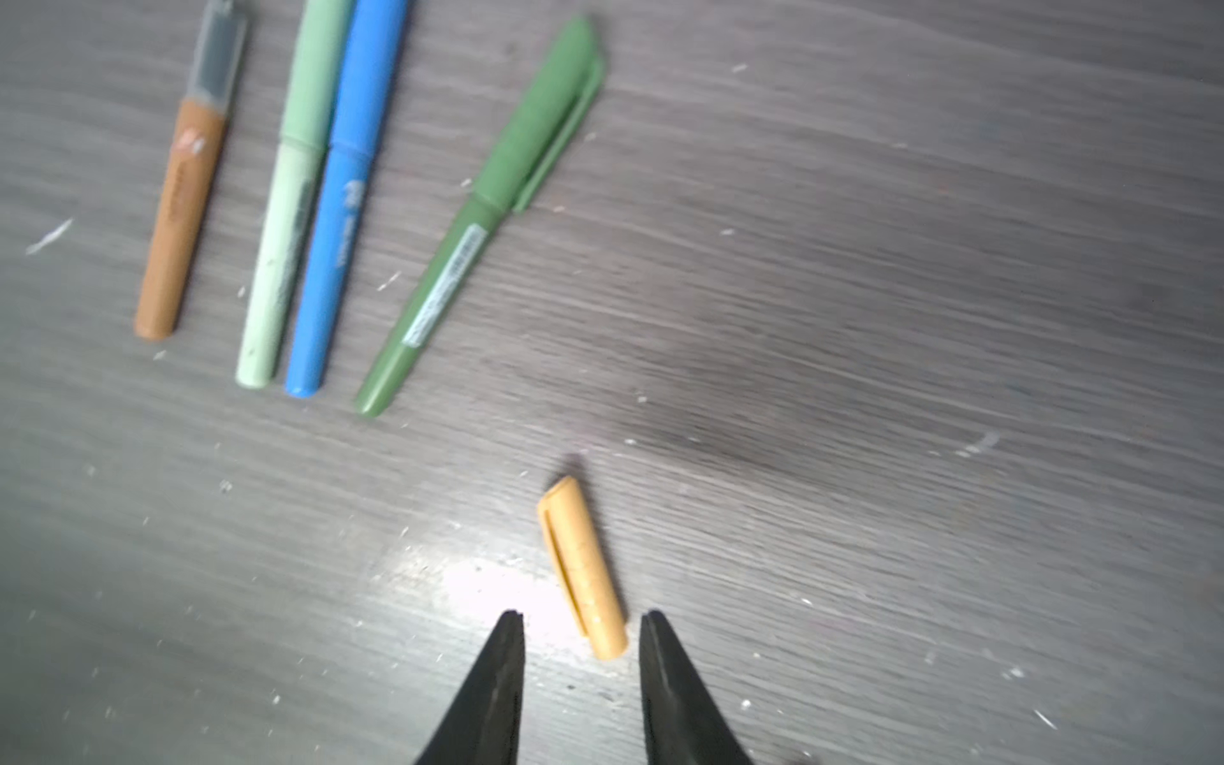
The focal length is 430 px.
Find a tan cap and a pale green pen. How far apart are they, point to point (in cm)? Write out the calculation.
Tan cap: pixel (582, 563), depth ≈ 14.4 cm
Pale green pen: pixel (292, 198), depth ≈ 14.5 cm
Offset in the image plane ≈ 15.1 cm
Depth offset = 14.5 − 14.4 = 0.1 cm
Distance = √(offset in the image plane² + depth offset²) = √(15.1² + 0.1²) = 15.1 cm
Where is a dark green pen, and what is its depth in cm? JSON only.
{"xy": [477, 218], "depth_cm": 13.7}
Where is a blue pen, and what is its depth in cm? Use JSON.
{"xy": [345, 198], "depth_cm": 14.3}
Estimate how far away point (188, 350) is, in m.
0.164
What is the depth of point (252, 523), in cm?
16.8
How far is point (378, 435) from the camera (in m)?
0.159
